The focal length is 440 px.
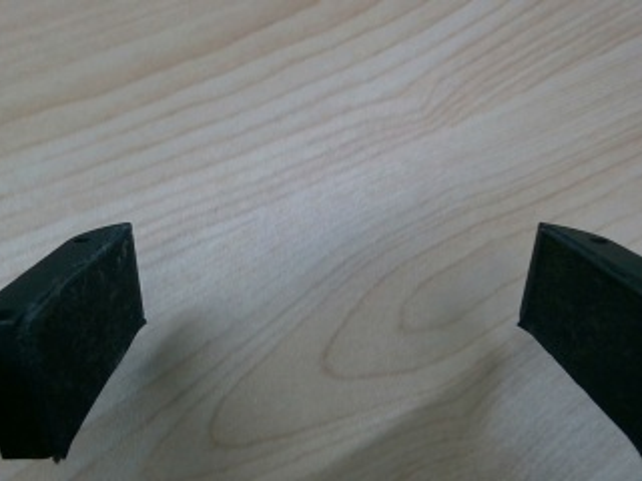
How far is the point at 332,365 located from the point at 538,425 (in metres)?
0.048

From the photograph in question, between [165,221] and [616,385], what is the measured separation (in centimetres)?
10.6

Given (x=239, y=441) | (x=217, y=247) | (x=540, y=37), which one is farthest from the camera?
(x=540, y=37)

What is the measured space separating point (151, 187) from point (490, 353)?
3.96 inches

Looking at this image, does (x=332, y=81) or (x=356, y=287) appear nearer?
(x=356, y=287)

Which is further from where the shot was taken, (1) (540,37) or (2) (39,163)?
(1) (540,37)

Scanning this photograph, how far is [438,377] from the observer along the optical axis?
10.4 cm

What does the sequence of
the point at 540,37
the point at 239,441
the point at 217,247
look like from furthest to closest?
1. the point at 540,37
2. the point at 217,247
3. the point at 239,441

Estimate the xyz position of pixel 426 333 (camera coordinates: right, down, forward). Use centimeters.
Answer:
(2.6, 2.3, 10.9)

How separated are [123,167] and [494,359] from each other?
0.114 m

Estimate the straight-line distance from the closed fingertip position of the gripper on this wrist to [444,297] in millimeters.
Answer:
31

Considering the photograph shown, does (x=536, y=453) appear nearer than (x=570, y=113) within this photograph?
Yes

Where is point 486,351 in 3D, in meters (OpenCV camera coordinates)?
(0.040, 0.027, 0.108)

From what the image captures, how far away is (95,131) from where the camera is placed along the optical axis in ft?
0.428

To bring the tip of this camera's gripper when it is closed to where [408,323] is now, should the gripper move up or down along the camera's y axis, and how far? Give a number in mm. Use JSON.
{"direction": "down", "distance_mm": 19}

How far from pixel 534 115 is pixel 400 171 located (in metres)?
0.051

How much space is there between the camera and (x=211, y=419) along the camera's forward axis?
9.7 cm

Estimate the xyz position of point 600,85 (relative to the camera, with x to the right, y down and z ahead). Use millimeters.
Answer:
(94, -52, 151)

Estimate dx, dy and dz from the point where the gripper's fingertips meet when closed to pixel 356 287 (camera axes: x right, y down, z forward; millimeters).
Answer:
(5, 10, 1)

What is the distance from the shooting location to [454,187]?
12.9cm

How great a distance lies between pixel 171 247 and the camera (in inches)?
4.53

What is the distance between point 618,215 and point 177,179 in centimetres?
12.6

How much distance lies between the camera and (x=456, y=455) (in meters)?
0.097

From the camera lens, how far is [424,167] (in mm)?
131

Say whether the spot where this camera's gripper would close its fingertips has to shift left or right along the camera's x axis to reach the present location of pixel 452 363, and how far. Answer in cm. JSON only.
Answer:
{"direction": "right", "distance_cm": 2.8}

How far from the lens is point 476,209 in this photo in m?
0.126

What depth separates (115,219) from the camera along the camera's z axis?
4.64 inches
